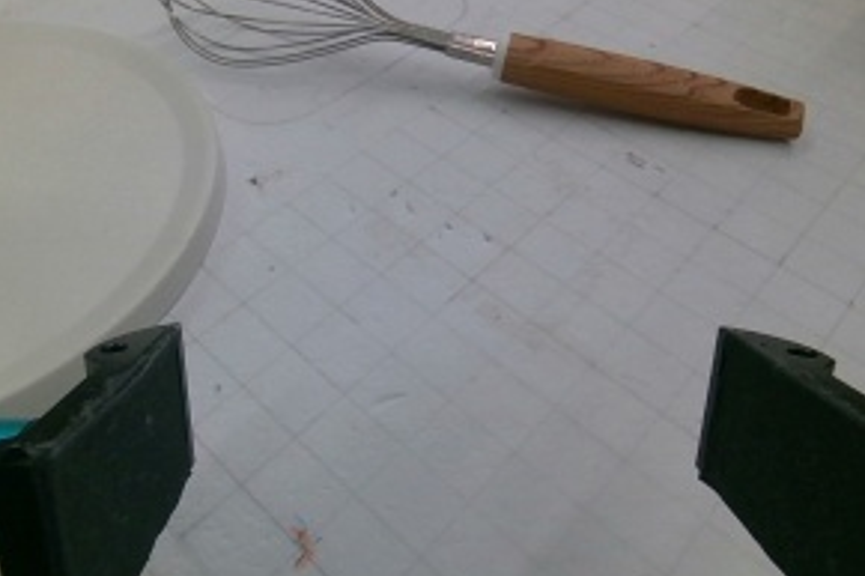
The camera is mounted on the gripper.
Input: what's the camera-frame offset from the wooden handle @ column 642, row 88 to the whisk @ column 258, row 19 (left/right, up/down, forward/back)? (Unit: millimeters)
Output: left 160 mm / up 54 mm / forward 57 mm
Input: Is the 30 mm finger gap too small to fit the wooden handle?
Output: no
